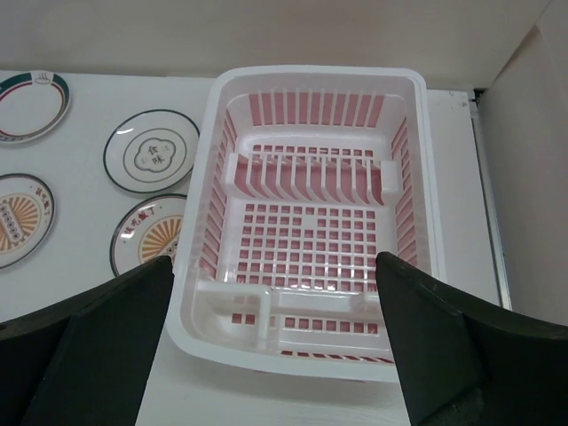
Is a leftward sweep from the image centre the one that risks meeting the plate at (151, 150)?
Yes
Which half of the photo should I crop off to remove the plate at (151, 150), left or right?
Left
